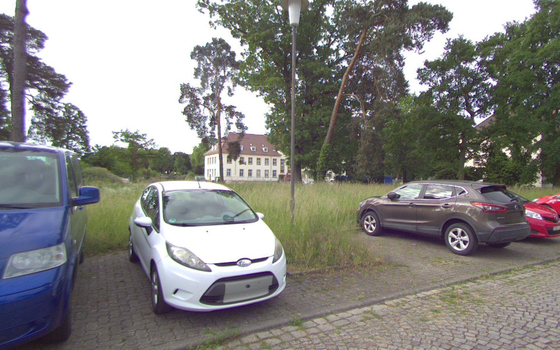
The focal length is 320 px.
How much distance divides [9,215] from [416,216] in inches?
305

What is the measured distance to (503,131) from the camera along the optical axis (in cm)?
3623

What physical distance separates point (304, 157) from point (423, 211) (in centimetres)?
2653

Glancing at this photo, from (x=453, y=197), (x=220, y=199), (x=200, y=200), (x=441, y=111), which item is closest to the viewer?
(x=220, y=199)

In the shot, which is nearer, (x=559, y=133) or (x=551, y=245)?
(x=551, y=245)

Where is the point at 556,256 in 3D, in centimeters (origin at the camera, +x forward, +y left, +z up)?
(700, -610, -172)

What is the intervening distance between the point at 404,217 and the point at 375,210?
0.97m

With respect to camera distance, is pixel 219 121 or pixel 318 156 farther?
pixel 219 121

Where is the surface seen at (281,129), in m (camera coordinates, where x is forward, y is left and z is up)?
(36.17, -0.21, 4.90)

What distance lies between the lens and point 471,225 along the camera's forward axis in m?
6.71

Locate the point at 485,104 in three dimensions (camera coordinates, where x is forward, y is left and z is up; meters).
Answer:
(34.54, -22.30, 7.41)

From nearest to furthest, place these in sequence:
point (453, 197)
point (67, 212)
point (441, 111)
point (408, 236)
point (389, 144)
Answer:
point (67, 212) → point (453, 197) → point (408, 236) → point (441, 111) → point (389, 144)

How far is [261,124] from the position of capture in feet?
125

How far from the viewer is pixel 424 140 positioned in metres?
37.1

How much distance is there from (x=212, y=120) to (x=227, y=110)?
2.83 m

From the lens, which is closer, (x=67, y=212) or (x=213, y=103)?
(x=67, y=212)

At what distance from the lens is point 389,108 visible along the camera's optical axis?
28.8 meters

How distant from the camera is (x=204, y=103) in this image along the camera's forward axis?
1955 inches

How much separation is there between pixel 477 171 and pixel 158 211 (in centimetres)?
4777

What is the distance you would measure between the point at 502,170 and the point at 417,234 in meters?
58.8

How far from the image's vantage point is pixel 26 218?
115 inches

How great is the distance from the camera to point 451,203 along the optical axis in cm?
709

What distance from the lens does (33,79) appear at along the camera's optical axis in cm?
4004
